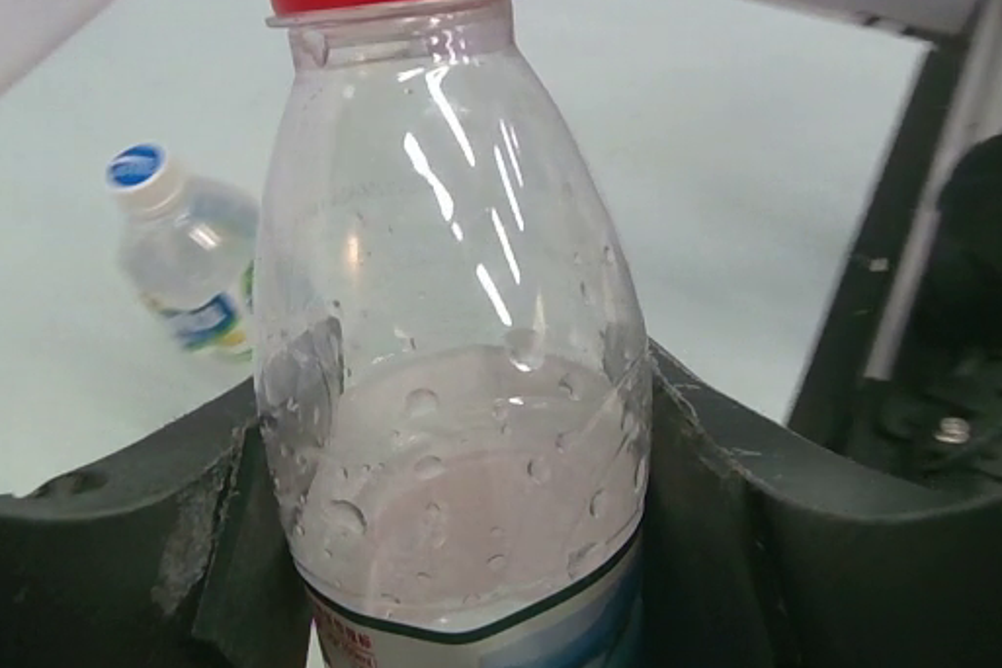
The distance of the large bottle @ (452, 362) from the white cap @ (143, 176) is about 28.7 centimeters.
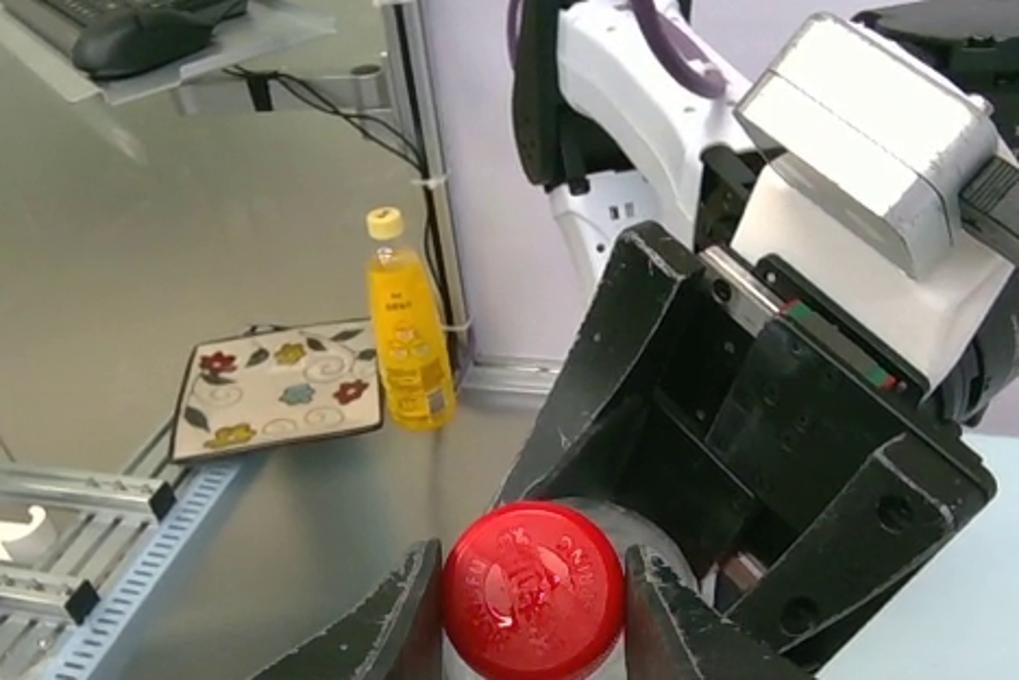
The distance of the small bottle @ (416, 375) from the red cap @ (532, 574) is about 69.9 centimeters.
